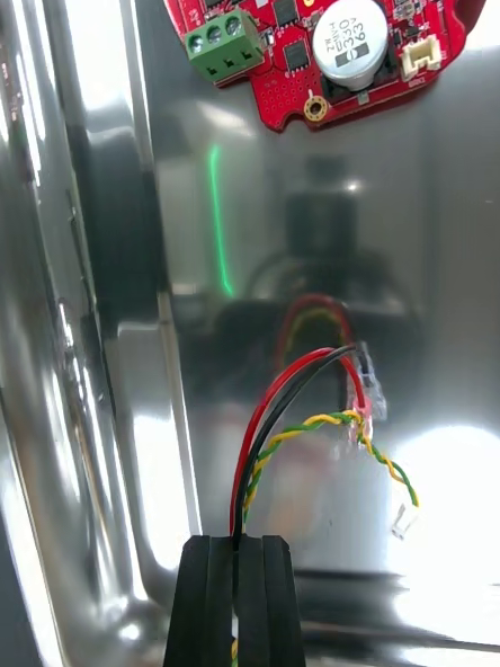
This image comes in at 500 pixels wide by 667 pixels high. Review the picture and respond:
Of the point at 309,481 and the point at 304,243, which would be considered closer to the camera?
the point at 304,243

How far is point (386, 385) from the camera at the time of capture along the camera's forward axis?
0.14 m

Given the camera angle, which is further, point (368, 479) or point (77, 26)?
point (368, 479)

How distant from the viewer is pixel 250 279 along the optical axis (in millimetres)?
140

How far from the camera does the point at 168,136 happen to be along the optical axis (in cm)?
13.3

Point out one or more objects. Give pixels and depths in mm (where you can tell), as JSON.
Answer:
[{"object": "circuit board", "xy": [315, 29]}, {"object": "shiny tray floor", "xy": [451, 255], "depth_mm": 129}]

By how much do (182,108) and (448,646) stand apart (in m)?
0.21

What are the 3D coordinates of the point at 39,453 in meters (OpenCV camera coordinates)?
(-0.069, 0.040, 0.144)

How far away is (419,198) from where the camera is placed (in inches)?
4.99

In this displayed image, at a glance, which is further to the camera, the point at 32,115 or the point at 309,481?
the point at 309,481

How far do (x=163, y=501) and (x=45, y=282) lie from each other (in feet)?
0.30

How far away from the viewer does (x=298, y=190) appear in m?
0.13

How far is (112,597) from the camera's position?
0.573 feet

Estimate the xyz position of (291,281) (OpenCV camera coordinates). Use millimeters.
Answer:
(13, -16, 139)

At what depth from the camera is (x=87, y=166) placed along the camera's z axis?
5.45 inches

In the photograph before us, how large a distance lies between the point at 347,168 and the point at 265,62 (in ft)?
0.12

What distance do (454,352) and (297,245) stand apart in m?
0.06

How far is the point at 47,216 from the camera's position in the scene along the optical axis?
0.461 feet
